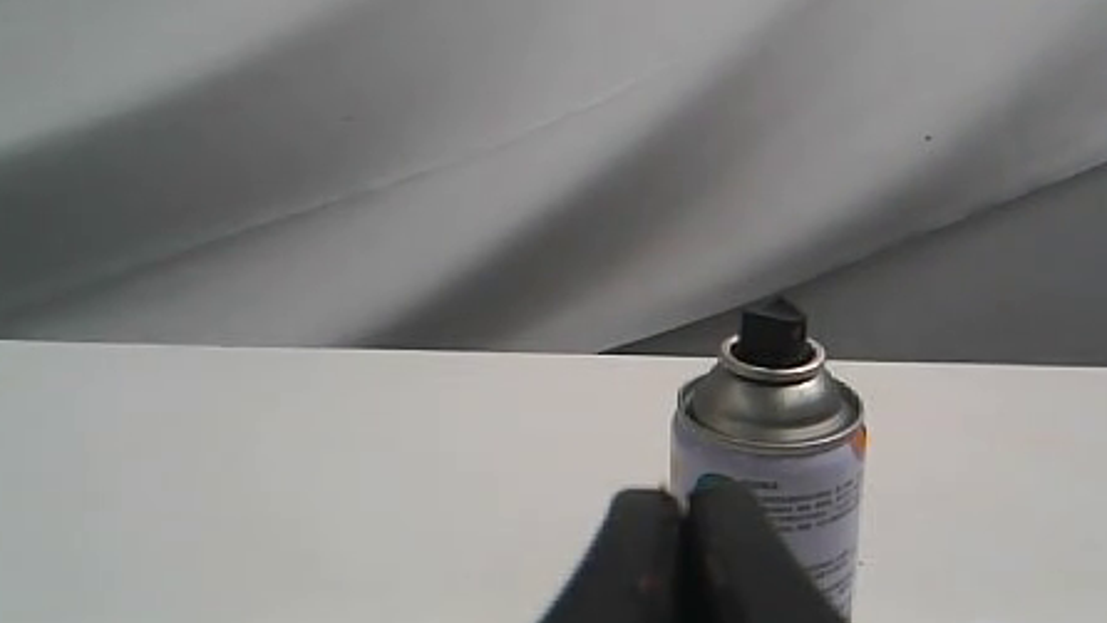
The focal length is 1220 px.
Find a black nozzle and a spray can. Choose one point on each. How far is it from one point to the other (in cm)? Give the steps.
Black nozzle: at (773, 328), depth ≈ 35.5 cm
Spray can: at (768, 420), depth ≈ 34.9 cm
Difference in the image plane ≈ 2.6 cm
Depth difference = 35.5 - 34.9 = 0.6 cm
Distance = √(difference in the image plane² + depth difference²) = √(2.6² + 0.6²) = 2.7 cm
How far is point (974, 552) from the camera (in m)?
0.527
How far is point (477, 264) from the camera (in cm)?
93.3
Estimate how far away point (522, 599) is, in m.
0.490
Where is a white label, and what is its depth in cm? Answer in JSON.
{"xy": [807, 495], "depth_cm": 34.9}
